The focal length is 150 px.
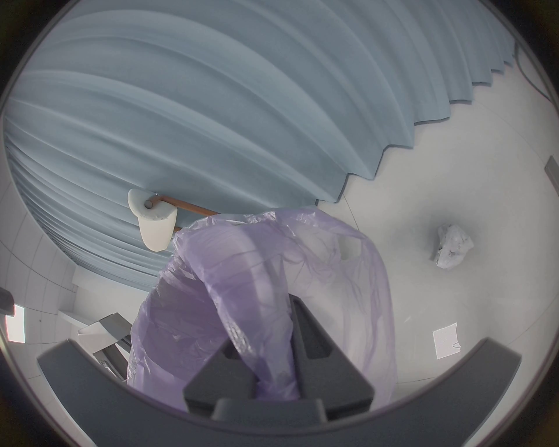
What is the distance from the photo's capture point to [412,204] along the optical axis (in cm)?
41.0

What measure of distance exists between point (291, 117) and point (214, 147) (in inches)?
10.95

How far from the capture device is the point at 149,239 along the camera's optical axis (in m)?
0.624

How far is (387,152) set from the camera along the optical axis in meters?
0.538

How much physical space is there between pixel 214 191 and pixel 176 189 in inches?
6.49

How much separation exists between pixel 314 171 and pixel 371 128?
28.5cm

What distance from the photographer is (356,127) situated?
1.389ft

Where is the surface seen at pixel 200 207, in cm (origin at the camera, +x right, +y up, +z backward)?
(-29.4, 5.9, -52.2)

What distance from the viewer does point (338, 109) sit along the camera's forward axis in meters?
0.367

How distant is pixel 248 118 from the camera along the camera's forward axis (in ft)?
1.232

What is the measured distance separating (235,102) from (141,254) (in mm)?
1399

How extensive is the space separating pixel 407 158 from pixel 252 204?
0.715m

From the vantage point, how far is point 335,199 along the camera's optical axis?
65.5 cm

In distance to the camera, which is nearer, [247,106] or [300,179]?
[247,106]

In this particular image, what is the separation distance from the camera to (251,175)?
0.553 meters

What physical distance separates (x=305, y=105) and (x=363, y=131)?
244mm

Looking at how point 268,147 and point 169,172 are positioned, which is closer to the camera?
point 268,147

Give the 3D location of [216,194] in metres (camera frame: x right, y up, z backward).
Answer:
(-0.281, 0.130, -0.640)

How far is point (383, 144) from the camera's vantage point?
1.665ft

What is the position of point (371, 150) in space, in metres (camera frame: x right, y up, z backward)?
(0.354, 0.280, -0.491)

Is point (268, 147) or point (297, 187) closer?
point (268, 147)
